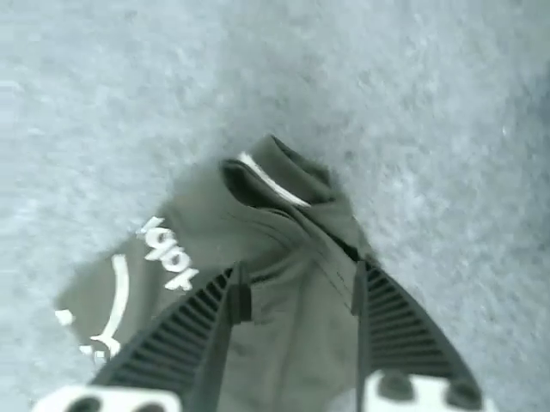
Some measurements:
* **camera range to pixel (126, 112):** 25.9 centimetres
* **pixel (126, 39) distance from lens:** 26.4 centimetres
* **real distance pixel (126, 112) to pixel (542, 380):** 31.3 centimetres
* **pixel (542, 380) depth value:** 23.5 centimetres
* **deeper of pixel (188, 140) and pixel (184, 358):** pixel (188, 140)
* **pixel (156, 96) depth:** 26.0 centimetres
* **pixel (479, 320) distance from viewpoint:** 24.3 centimetres
